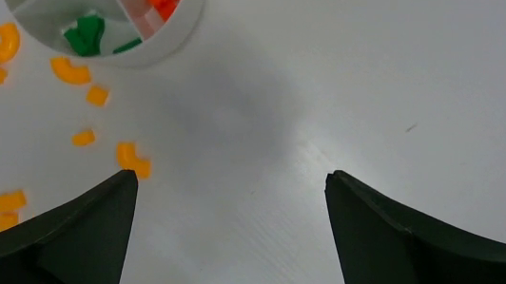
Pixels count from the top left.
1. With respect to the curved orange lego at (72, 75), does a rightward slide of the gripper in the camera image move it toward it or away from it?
away from it
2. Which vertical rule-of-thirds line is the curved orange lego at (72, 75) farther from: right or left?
right
